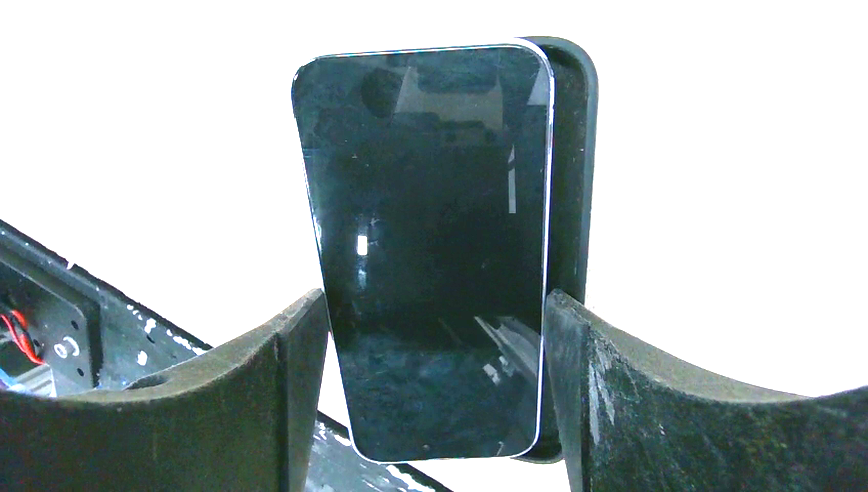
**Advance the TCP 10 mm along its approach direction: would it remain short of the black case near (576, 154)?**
yep

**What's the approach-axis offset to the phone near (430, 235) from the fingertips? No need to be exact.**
Close to 7 mm.

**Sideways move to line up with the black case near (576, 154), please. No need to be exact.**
41 mm right.

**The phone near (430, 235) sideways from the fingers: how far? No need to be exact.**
I'd say 2 mm left.

